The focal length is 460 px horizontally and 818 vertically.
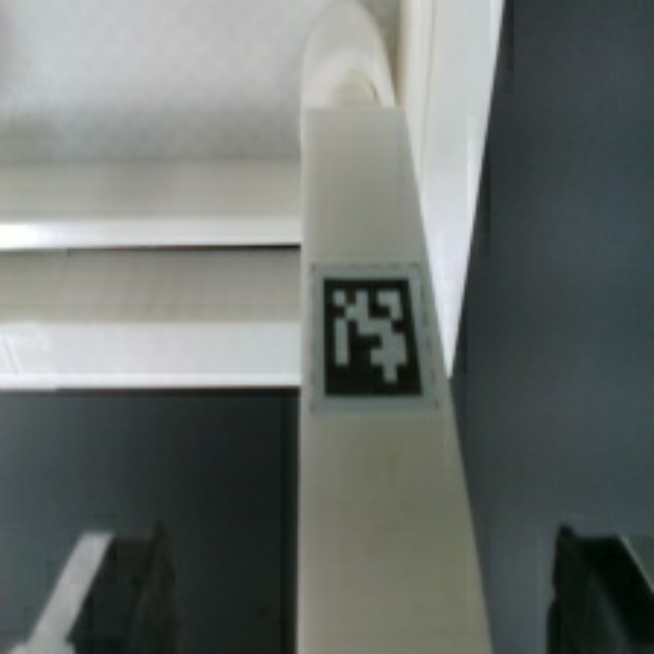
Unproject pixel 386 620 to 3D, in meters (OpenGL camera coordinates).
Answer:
(0.009, -0.027, -0.075)

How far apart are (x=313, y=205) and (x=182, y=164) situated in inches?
3.69

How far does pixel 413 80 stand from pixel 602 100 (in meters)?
0.087

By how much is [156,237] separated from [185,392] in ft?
0.249

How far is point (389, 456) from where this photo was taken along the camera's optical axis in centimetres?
8.7

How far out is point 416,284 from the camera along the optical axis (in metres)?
0.107

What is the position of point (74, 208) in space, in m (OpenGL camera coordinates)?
(-0.098, 0.024, -0.177)

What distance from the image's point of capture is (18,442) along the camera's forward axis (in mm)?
253

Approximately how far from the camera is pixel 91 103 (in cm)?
18.3

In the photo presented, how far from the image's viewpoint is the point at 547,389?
24.3 cm

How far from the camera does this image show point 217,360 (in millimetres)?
196

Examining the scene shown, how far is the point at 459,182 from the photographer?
0.546ft

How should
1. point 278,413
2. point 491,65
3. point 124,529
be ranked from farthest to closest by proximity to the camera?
point 124,529, point 278,413, point 491,65

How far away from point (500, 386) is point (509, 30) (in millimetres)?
107

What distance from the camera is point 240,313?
192 mm

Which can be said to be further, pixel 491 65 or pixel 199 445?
pixel 199 445

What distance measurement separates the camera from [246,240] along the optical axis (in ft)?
0.587

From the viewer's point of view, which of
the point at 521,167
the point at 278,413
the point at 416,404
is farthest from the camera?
the point at 278,413

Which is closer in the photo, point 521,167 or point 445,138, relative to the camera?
point 445,138

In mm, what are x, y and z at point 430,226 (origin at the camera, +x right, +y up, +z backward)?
(37, 20, -174)

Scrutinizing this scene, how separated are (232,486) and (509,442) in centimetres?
15.8

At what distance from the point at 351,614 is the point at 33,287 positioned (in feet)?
0.592

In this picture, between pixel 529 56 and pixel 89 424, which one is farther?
pixel 89 424
